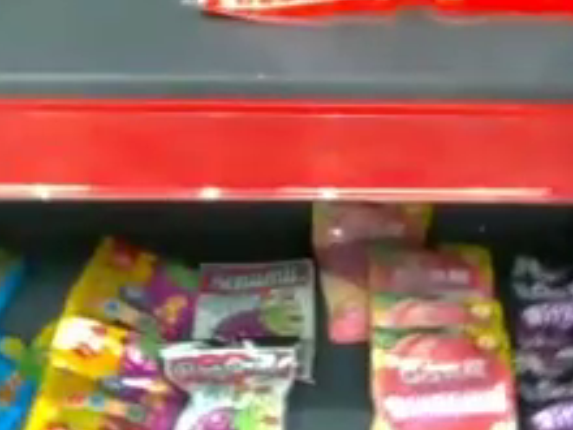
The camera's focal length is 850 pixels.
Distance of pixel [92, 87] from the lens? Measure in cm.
That's 33.0cm.
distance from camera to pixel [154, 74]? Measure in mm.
Roughly 335mm from the viewpoint.
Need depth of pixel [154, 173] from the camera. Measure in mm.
337mm.
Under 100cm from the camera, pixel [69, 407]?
yes
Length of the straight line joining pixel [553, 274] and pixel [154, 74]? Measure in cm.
Best guess: 54.9cm.
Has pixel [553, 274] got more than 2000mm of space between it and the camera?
no
